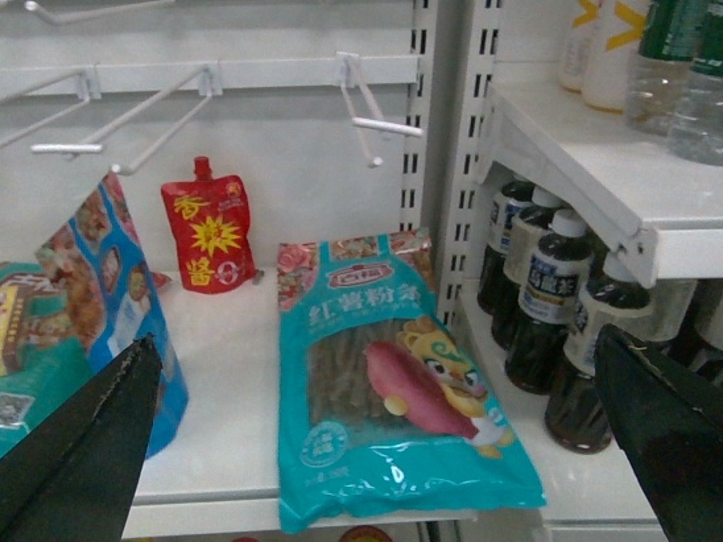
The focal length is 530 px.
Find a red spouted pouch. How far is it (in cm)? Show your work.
Position in the image: (206, 209)
Endpoints: (173, 233), (249, 215)
Span in pixels = √((249 - 173)² + (233 - 215)²) = 78 px
Actual span ≈ 9.2 cm
Depth = focal length · actual span / span in pixels = 530 · 9.2 / 78 = 62.5 cm
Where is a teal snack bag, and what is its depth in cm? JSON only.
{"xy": [395, 425], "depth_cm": 43.3}
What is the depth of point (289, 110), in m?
0.623
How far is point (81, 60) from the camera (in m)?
0.571
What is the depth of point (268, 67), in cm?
57.1
